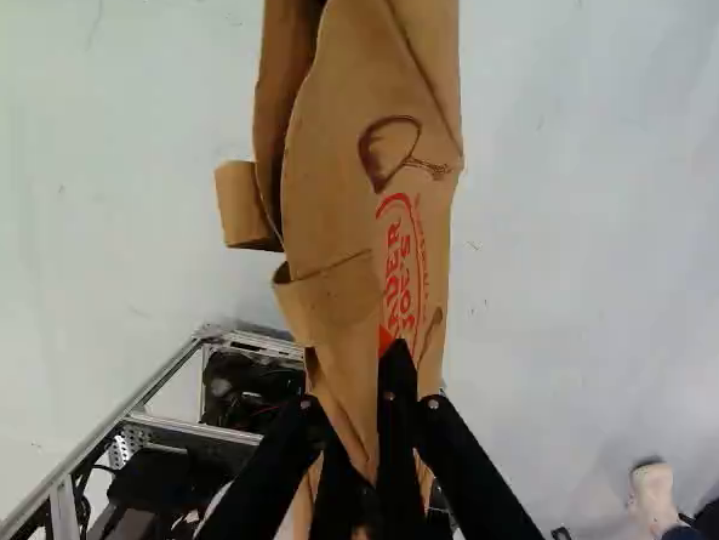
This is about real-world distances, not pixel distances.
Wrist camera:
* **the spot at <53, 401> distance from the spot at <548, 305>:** 133.2 cm
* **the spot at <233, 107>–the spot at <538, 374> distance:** 92.4 cm
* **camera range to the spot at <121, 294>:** 69.1 cm
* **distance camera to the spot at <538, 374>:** 72.5 cm
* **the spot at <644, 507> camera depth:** 80.4 cm
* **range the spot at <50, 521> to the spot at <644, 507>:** 139.4 cm
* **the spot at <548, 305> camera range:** 66.6 cm
